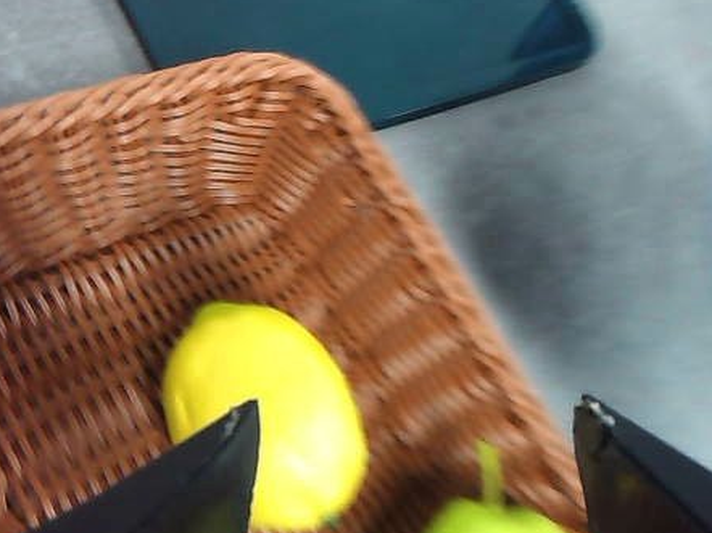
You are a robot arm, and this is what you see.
### Of two statements, 'the lemon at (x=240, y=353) is left of the centre' and 'the lemon is right of the centre', which is false, the second or the first?
the second

### If the lemon were slid right in the camera's view with the gripper held still, would the two get closer?
yes

